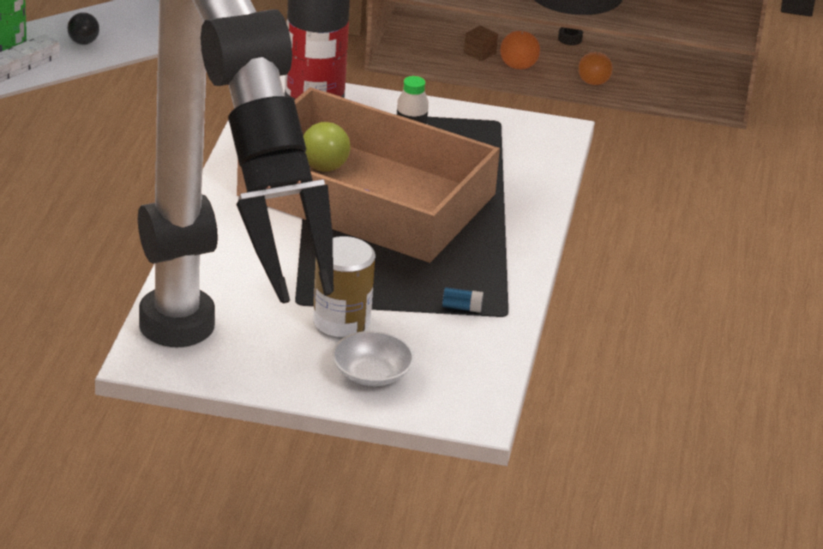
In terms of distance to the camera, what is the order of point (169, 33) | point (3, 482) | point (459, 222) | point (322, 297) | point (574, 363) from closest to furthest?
point (169, 33) → point (322, 297) → point (459, 222) → point (3, 482) → point (574, 363)

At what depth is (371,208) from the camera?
124.46 inches

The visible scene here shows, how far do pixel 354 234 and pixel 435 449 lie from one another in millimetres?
434

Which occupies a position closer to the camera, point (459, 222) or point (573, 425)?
point (459, 222)

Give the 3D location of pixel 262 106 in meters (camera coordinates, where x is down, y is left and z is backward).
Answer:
(-0.179, 0.159, -2.532)

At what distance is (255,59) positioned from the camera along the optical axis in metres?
2.55

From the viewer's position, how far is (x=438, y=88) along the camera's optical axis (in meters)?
4.73

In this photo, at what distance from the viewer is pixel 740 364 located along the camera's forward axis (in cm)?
403.3

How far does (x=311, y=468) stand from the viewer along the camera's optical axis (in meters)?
3.74

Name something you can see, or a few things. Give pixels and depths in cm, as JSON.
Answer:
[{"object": "bowl", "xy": [373, 358], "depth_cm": 297.7}]

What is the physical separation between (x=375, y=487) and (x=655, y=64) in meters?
1.48

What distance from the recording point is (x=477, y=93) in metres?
4.73

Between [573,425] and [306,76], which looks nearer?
[306,76]

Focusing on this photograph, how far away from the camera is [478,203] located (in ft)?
10.70

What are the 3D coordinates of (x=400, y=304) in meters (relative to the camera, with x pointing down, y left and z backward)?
(0.040, 0.014, -3.077)

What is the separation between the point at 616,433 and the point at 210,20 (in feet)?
4.95

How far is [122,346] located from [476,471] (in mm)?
940

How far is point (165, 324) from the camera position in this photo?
295.7cm
